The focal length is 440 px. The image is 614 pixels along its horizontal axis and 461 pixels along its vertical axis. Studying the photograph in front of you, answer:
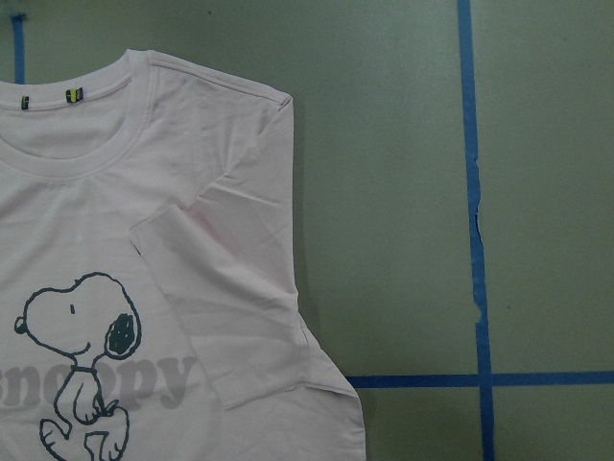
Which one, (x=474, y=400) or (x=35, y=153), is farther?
(x=35, y=153)

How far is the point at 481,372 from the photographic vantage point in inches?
13.89

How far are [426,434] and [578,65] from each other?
0.318 m

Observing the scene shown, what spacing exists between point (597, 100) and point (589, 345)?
19.1cm

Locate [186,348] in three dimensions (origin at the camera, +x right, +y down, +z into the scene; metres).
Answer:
(-0.105, 0.103, 0.383)

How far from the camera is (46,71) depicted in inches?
16.10

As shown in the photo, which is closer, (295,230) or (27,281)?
(295,230)

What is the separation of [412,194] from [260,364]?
190mm

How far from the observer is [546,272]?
34.8cm

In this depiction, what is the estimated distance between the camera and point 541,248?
35.0 centimetres

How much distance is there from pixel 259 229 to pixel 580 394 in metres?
0.286

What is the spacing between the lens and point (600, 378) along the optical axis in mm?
341

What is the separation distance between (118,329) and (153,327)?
34 mm

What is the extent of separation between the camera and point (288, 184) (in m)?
0.377

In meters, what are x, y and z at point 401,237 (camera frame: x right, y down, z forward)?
(0.076, 0.007, 0.364)

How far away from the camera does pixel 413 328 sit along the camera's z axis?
1.183ft

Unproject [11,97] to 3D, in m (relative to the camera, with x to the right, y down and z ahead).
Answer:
(-0.276, -0.123, 0.412)

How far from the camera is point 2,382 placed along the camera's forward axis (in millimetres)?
405

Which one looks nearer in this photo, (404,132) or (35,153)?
(404,132)

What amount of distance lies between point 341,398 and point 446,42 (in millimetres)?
305

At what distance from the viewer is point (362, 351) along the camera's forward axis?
0.365 m
